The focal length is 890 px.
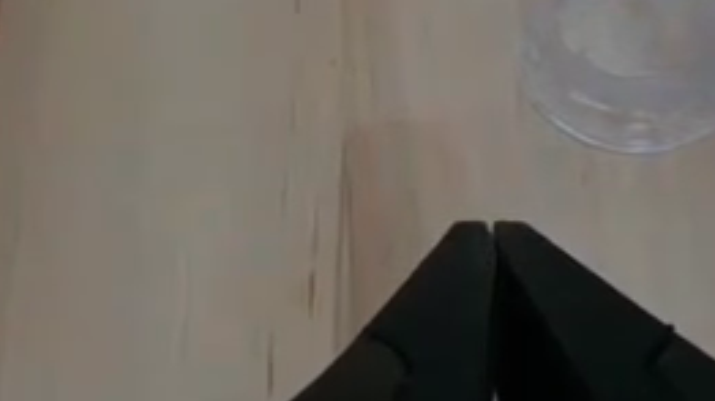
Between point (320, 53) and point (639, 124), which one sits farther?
point (320, 53)

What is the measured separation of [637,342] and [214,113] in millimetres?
203

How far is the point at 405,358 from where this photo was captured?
7.1cm

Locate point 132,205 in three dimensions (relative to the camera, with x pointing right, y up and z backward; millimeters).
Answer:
(-62, -1, -253)

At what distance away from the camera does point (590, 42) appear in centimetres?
25.2

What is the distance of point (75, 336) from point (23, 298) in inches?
0.77

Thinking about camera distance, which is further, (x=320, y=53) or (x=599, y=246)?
(x=320, y=53)

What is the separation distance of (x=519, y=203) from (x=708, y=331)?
0.057m

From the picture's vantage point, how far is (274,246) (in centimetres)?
24.2

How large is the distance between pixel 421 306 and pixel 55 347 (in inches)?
7.14

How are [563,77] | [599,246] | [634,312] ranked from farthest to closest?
[563,77]
[599,246]
[634,312]

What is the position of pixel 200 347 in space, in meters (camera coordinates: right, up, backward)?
(-0.040, -0.037, -0.234)

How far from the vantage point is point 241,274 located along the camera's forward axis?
9.47 inches

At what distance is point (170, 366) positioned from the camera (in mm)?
233

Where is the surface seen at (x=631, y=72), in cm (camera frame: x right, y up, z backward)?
(7.9, 3.7, -24.6)

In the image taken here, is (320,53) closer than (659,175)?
No

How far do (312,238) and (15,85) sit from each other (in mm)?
109

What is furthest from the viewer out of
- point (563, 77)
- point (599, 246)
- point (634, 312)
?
point (563, 77)

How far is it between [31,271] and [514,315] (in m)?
0.195

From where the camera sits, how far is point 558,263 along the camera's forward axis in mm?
91

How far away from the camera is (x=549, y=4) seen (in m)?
0.259

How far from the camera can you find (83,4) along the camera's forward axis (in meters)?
0.285

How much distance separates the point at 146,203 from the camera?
25.3 centimetres
